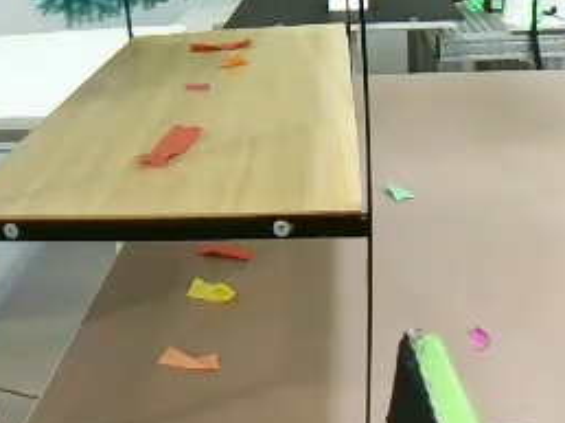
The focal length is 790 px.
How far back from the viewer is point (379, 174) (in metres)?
0.794

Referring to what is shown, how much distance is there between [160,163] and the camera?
40.9 centimetres

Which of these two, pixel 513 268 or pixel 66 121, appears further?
pixel 513 268

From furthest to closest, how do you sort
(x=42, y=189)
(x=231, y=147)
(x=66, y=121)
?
(x=66, y=121) > (x=231, y=147) > (x=42, y=189)

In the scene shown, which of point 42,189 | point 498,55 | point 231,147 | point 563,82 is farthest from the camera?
point 498,55

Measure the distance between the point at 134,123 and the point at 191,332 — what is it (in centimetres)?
16.6

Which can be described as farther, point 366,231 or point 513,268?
point 513,268

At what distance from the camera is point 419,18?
199.7 cm

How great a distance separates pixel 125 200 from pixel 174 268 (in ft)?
0.913

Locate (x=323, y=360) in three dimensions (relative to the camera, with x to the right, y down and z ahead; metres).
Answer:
(0.029, 0.098, 0.521)

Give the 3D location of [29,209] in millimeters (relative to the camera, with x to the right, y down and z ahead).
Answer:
(-118, 0, 360)

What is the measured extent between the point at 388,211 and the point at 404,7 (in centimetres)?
150.3

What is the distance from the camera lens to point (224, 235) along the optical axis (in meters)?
0.352

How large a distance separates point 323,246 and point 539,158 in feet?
0.950

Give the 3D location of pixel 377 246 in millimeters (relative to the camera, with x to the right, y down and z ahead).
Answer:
(80, 30, 660)

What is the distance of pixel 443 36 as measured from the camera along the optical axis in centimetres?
203.3

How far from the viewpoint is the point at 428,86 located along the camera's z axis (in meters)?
1.054

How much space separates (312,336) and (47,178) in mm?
233

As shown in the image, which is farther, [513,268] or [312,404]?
[513,268]

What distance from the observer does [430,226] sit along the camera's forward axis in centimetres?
68.9

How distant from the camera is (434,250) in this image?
64.8cm

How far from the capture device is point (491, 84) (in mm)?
1062

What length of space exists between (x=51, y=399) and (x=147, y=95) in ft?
0.696
